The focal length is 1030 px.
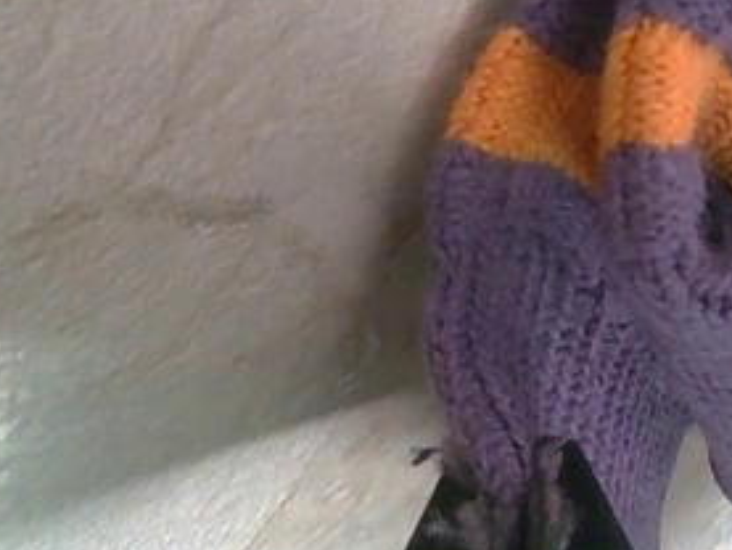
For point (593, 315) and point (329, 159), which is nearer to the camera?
point (329, 159)

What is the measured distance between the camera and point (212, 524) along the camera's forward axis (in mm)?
104

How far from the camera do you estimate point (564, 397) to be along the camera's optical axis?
10.6 cm

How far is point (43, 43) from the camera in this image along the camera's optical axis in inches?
2.47

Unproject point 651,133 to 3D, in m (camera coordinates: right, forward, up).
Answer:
(0.023, 0.082, 0.011)

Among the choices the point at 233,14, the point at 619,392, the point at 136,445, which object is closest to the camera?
the point at 233,14

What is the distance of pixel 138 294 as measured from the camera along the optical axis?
80mm

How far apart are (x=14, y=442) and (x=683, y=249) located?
56 millimetres

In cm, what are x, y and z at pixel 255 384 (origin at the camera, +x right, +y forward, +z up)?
(-0.9, 9.4, -0.9)

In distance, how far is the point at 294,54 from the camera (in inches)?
2.90

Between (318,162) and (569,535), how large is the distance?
0.03m

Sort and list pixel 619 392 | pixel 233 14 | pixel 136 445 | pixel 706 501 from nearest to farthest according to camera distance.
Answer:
pixel 233 14
pixel 136 445
pixel 619 392
pixel 706 501

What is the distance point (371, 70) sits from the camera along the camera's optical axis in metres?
0.08

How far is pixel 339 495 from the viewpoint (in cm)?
11.4

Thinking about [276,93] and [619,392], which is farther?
[619,392]

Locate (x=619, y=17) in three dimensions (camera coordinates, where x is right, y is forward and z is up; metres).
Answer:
(0.021, 0.082, 0.021)

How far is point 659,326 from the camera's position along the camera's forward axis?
0.10 metres

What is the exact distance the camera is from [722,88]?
9.0cm

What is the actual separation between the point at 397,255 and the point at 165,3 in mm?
37

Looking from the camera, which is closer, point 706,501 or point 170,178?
point 170,178

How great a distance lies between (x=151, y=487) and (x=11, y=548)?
0.01 meters

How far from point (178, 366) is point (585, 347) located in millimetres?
42

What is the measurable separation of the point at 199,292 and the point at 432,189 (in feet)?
0.07
